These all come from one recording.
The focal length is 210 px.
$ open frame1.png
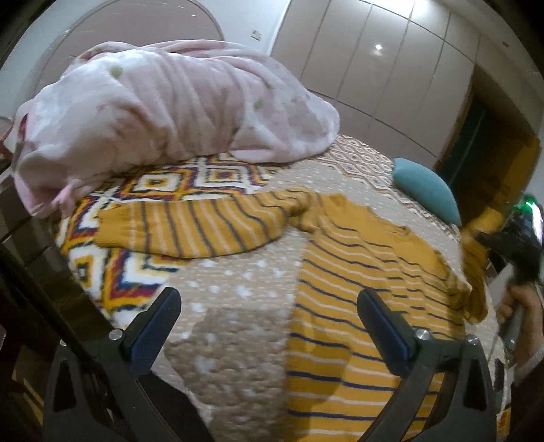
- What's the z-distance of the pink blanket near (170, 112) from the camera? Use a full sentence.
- The camera sees the pink blanket near (170, 112) at a depth of 328mm.
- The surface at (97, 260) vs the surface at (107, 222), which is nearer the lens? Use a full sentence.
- Between the surface at (97, 260) and the surface at (107, 222), the one more in the foreground is the surface at (97, 260).
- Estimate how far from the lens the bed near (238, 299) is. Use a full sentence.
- The bed near (238, 299) appears at a camera distance of 229mm.
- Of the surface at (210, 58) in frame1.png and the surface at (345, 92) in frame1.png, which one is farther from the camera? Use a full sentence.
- When the surface at (345, 92) in frame1.png and the surface at (210, 58) in frame1.png are compared by camera distance, the farther is the surface at (345, 92) in frame1.png.
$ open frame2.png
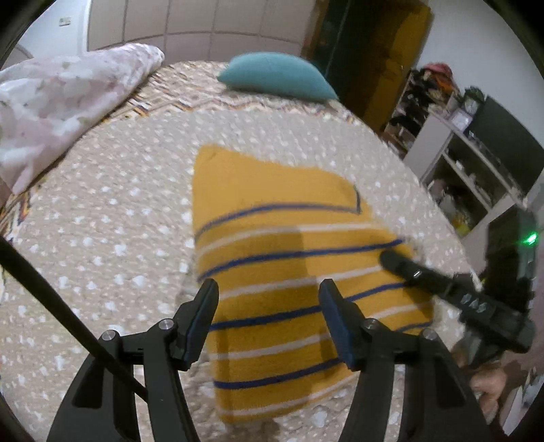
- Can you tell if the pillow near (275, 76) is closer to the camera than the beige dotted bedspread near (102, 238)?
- No.
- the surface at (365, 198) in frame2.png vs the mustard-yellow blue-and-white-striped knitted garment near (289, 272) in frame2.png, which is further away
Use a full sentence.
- Of the surface at (365, 198) in frame2.png and the mustard-yellow blue-and-white-striped knitted garment near (289, 272) in frame2.png, the more remote from the camera is the surface at (365, 198) in frame2.png.
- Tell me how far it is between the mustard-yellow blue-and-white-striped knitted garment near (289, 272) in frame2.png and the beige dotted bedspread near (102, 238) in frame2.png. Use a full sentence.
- A straight line from the mustard-yellow blue-and-white-striped knitted garment near (289, 272) in frame2.png to the beige dotted bedspread near (102, 238) in frame2.png would be 227mm long.
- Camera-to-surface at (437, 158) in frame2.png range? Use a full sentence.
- Relative to the camera, the surface at (437, 158) in frame2.png sits at a depth of 1204mm.
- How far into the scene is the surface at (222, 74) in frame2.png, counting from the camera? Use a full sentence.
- The surface at (222, 74) in frame2.png has a depth from the camera of 546mm.
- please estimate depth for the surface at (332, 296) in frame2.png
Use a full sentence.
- The camera sees the surface at (332, 296) in frame2.png at a depth of 96mm.
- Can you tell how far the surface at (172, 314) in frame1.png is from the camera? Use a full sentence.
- The image puts the surface at (172, 314) in frame1.png at a depth of 93mm.
